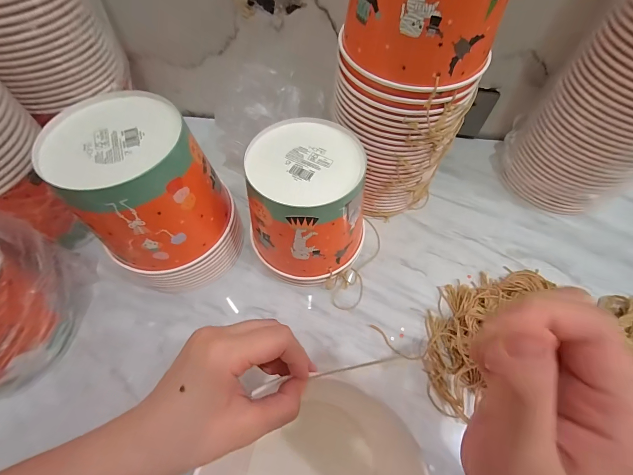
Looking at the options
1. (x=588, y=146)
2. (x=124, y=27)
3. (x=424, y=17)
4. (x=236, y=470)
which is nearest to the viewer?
(x=424, y=17)

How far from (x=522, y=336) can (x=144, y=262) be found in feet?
1.153

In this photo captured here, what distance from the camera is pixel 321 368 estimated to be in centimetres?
37.1

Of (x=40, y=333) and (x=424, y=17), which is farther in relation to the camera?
(x=40, y=333)

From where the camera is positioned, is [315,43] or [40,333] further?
[315,43]

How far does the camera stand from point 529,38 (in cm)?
43.3

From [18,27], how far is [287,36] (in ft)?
1.036

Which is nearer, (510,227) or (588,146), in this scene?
(588,146)

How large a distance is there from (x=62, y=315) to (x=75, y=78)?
0.300 metres

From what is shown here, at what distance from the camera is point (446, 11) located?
245mm

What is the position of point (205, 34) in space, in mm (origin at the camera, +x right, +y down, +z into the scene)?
(-233, -425, 628)

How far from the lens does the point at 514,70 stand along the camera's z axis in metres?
0.469

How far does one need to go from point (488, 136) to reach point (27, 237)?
27.06 inches

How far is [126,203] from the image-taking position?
264mm

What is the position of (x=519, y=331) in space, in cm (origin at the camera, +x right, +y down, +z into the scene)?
(8.1, 3.8, 12.0)

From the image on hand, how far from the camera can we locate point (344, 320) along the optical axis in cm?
39.5

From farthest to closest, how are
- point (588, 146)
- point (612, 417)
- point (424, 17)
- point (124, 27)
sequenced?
point (124, 27) > point (588, 146) > point (424, 17) > point (612, 417)

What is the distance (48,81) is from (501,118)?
0.668m

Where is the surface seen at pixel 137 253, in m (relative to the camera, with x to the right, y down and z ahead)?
(-0.194, 0.018, 0.325)

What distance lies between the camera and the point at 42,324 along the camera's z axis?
33.0cm

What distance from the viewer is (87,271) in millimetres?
409

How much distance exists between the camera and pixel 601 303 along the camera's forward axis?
1.345 ft

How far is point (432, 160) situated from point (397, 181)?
0.051 meters
